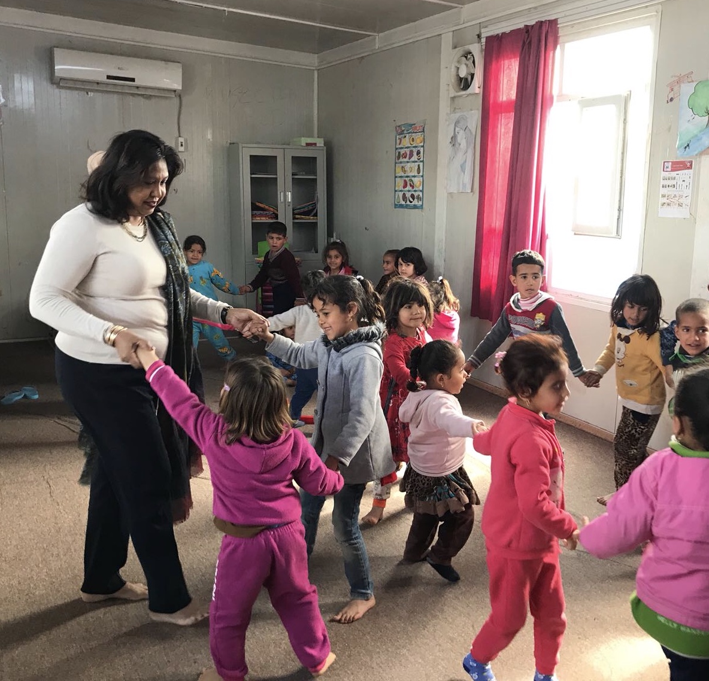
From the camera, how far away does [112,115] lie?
6410 mm

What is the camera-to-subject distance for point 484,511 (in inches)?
73.5

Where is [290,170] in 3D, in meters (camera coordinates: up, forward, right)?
(1.68, 6.91, -0.63)

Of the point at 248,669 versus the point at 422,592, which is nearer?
the point at 248,669

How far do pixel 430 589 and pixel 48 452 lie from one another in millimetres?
2368

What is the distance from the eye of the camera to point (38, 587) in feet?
8.15

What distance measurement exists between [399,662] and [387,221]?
468cm

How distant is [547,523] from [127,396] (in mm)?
1199

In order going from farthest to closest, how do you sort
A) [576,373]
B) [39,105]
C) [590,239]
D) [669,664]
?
[39,105], [590,239], [576,373], [669,664]

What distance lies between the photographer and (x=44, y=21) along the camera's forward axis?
5930 millimetres

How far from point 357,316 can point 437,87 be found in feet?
12.4

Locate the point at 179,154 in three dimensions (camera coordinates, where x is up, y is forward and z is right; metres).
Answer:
(1.81, 6.77, -1.69)

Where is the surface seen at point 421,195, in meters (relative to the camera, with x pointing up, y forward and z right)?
(1.19, 5.75, 0.55)

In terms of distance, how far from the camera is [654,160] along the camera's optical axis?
3.76 meters

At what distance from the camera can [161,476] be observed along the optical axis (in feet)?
6.88

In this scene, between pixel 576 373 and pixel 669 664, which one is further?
pixel 576 373

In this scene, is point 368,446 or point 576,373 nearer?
point 368,446

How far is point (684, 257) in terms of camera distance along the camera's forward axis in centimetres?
364

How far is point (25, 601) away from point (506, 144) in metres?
3.88

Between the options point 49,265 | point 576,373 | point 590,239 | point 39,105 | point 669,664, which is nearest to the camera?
point 669,664

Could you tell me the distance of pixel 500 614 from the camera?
1.81 meters

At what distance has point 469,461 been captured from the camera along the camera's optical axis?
3.74 m

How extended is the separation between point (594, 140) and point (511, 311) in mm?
1460
